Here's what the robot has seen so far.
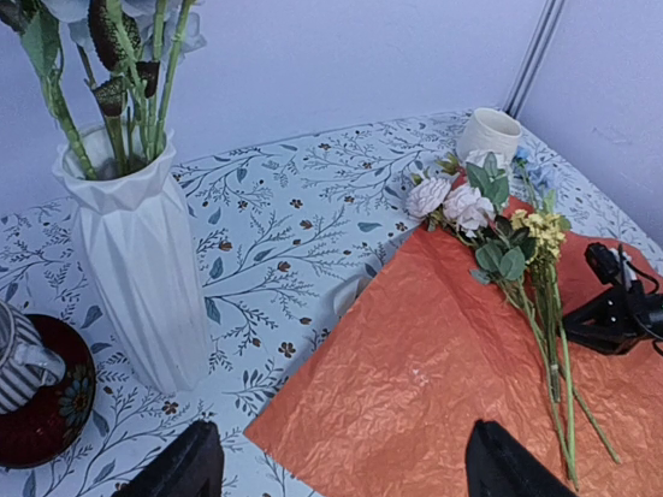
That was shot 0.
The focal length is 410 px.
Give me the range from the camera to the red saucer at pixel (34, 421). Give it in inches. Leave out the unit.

11.1

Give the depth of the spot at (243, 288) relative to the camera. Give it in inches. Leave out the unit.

17.2

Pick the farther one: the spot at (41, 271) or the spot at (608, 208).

spot at (608, 208)

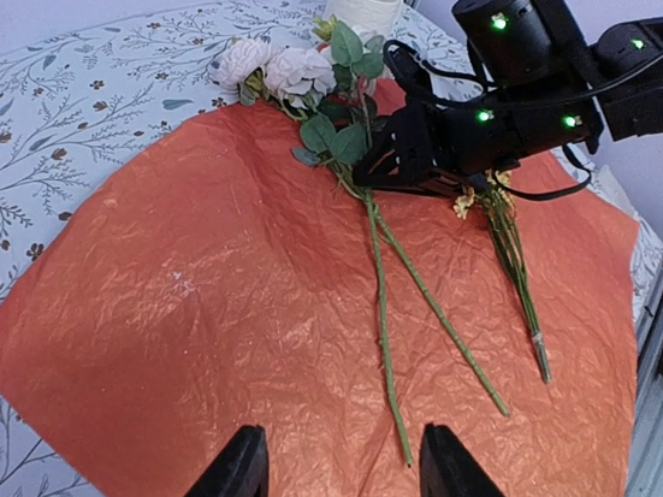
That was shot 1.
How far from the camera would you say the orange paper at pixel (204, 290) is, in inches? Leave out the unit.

10.7

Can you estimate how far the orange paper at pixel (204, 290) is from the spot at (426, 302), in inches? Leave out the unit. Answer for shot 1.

7.0

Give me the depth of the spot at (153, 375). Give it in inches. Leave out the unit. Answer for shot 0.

12.0

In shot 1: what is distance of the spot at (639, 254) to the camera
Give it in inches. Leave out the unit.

18.3

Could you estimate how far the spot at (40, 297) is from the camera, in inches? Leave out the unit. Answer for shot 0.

14.8

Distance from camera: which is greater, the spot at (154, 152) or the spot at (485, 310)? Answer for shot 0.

spot at (485, 310)

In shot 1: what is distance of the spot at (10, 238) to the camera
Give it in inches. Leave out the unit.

10.3

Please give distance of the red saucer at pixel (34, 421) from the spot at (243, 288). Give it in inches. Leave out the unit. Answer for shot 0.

10.2

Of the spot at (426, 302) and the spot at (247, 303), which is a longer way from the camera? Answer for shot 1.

spot at (426, 302)

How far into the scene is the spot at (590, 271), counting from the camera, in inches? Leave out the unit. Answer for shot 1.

16.2

